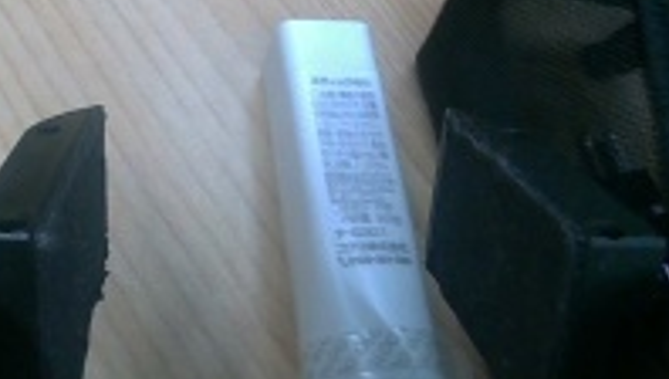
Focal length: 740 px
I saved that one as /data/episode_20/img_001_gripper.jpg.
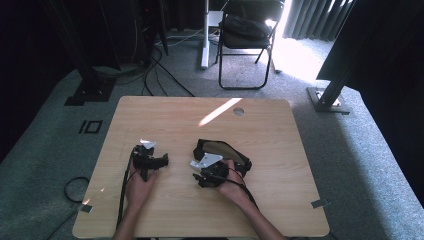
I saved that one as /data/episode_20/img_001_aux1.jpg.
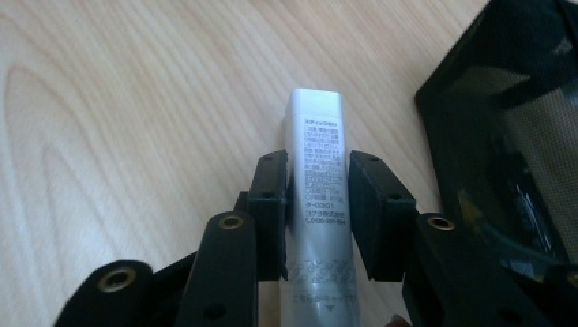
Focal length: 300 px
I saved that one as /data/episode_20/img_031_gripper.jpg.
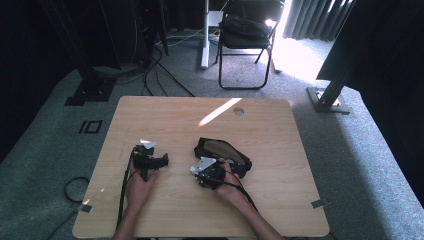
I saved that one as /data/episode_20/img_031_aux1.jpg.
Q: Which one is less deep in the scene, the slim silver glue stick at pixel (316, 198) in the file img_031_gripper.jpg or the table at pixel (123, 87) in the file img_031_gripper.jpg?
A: slim silver glue stick
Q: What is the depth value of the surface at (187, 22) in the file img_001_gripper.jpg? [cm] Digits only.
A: 16.2
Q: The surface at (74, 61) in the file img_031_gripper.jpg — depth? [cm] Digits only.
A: 12.1
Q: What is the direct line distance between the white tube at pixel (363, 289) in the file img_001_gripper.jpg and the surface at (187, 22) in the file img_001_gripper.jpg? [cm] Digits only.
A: 7.6
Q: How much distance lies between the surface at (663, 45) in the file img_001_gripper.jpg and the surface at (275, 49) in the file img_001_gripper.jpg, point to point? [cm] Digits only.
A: 7.1
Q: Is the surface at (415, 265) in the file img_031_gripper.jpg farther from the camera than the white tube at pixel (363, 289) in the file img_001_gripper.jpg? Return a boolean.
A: false
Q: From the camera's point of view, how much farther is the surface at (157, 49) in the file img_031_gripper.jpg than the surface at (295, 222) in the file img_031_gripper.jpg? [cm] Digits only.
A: 4.4
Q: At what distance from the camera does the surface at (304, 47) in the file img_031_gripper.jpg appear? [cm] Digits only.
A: 14.7
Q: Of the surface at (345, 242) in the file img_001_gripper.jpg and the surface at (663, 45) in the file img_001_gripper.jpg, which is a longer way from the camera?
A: surface at (345, 242) in the file img_001_gripper.jpg
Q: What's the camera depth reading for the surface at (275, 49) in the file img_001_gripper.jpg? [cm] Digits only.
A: 14.8
